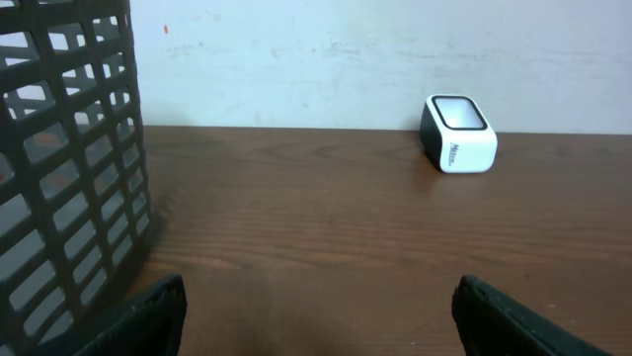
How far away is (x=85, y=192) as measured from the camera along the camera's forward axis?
0.663ft

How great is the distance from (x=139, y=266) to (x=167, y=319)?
262 millimetres

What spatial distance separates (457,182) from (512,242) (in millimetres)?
128

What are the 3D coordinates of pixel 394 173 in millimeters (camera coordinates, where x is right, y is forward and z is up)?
(115, 490, 9)

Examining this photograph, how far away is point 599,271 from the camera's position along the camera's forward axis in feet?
1.10

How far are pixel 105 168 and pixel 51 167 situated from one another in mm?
46

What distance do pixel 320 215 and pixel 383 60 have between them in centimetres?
31.7

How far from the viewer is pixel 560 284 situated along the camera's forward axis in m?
0.32

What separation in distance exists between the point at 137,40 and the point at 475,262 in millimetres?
583

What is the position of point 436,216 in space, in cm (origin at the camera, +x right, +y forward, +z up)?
(14.9, 40.4, -4.6)

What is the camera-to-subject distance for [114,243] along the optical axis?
0.25 metres

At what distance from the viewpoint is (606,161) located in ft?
1.81

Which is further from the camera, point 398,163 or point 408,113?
point 408,113

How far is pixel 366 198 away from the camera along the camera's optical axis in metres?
0.43

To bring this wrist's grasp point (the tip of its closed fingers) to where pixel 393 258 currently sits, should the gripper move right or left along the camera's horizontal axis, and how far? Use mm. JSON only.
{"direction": "right", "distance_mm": 80}

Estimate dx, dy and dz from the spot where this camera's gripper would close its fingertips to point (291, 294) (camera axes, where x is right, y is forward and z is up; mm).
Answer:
(-24, 202, -73)

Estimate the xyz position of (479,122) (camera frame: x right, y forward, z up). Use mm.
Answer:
(248, 493, 88)

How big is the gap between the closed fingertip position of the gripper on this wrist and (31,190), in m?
0.16

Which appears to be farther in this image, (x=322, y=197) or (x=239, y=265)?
(x=322, y=197)

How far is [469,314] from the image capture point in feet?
0.28

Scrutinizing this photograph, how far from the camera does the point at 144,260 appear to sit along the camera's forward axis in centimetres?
31.9

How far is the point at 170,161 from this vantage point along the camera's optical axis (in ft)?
1.61

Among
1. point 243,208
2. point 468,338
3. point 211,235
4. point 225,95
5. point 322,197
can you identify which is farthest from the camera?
point 225,95

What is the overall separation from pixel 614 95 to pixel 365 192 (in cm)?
57.8

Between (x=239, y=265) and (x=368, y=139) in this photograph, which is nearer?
(x=239, y=265)

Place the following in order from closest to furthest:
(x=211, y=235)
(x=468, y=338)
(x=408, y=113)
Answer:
(x=468, y=338)
(x=211, y=235)
(x=408, y=113)

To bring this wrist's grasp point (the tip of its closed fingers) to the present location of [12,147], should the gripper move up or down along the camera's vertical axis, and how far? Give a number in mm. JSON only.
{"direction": "up", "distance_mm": 49}
